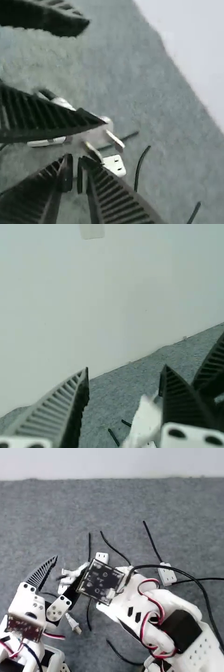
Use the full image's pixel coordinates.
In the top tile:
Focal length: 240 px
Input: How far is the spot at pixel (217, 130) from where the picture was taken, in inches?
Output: Its depth is about 19.6 in.
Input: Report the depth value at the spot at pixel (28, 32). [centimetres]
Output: The camera is 39.3 cm from the spot at pixel (28, 32).
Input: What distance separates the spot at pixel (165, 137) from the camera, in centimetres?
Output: It's roughly 42.3 cm from the lens.
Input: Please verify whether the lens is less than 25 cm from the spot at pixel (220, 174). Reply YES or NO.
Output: NO.
